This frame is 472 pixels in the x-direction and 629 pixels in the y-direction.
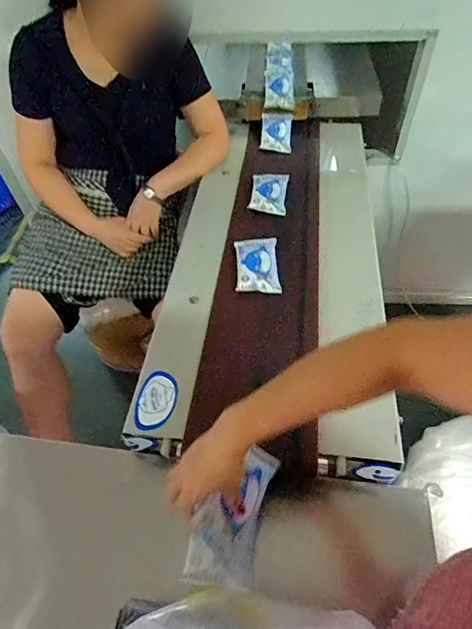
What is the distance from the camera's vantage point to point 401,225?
1464mm

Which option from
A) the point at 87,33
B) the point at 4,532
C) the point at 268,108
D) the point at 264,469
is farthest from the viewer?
the point at 268,108

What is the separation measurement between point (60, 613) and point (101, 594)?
0.063 m

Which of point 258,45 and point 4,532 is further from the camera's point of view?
point 258,45

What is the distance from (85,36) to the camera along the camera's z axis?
2.801 ft

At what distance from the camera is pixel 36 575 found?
2.117ft

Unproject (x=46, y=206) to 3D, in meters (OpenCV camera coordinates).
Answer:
(-0.476, -0.270, 1.004)

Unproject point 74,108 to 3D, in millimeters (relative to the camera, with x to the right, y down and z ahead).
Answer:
(-371, -473, 916)

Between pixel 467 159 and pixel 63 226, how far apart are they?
45.91 inches

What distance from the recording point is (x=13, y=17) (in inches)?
36.63

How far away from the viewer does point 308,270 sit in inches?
31.19

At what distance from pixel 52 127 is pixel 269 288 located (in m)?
0.661

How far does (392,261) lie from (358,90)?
70.0 cm

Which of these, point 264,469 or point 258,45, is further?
point 258,45

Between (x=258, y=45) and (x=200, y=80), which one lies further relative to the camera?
(x=258, y=45)

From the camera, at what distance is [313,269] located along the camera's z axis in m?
0.797

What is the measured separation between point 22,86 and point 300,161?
65.7 centimetres

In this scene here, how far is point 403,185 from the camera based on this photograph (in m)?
1.300

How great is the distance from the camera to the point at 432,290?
1677mm

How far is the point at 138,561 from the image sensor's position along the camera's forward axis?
0.705 meters

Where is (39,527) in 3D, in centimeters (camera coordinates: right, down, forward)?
(-32.9, 35.7, 66.9)

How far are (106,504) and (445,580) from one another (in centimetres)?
54.4

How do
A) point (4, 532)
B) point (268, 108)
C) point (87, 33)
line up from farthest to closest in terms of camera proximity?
point (268, 108) > point (87, 33) > point (4, 532)
